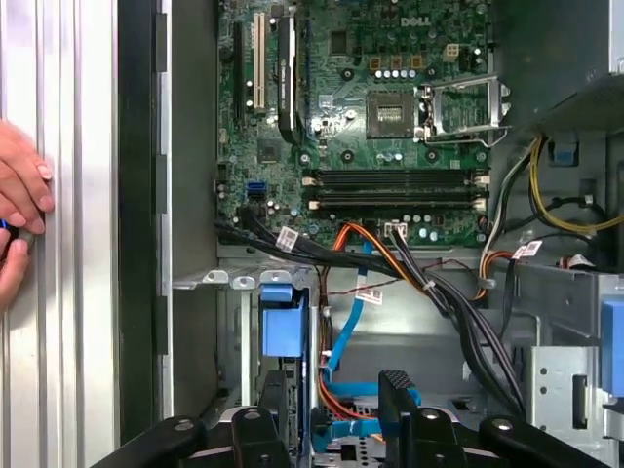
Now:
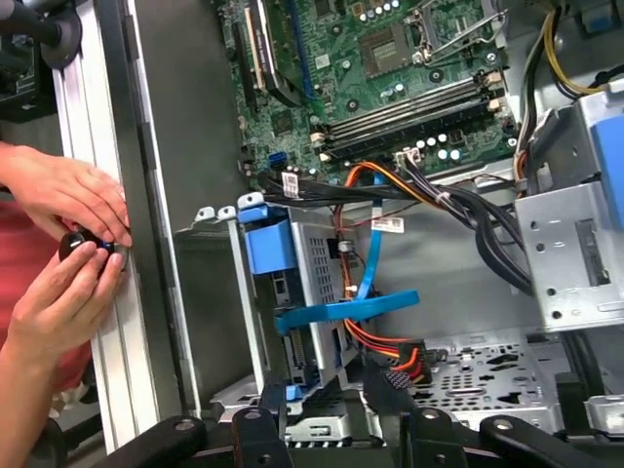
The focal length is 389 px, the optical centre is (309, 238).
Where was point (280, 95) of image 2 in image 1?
[289, 135]
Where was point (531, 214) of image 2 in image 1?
[543, 361]
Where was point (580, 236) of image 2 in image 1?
[574, 387]
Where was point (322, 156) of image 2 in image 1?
[311, 204]
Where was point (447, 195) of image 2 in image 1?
[432, 284]
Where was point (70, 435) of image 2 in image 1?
out of view
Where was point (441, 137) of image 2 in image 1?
[426, 218]
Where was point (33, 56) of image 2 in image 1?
out of view
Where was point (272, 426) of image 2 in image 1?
on the gripper
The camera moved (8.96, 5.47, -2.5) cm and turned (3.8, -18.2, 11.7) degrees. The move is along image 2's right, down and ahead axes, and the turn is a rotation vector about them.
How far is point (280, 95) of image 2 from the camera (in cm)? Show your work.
In image 1: (289, 135)
Lens distortion: small
With the camera's turn undone = (289, 135) rotated by (-3.8, 18.2, -11.7) degrees = (395, 153)
Disparity in x = 395 - 280 = 115 px
Pixels from centre = 395 - 309 = 86 px
Depth = (focal length * move right - pixels from centre * move ahead) / disparity = (389 * 8.96 - 86 * (-2.5)) / 115 = (3485.44 - (-215)) / 115 = 3700.44 / 115 = 32.2 cm
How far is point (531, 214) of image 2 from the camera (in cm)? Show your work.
In image 1: (543, 361)
Lens distortion: small
With the camera's turn undone = (543, 361) rotated by (-3.8, 18.2, -11.7) degrees = (804, 352)
Disparity in x = 804 - 531 = 273 px
Pixels from centre = 804 - 309 = 495 px
Depth = (focal length * move right - pixels from centre * move ahead) / disparity = (389 * 8.96 - 495 * (-2.5)) / 273 = (3485.44 - (-1237.5)) / 273 = 4722.94 / 273 = 17.3 cm
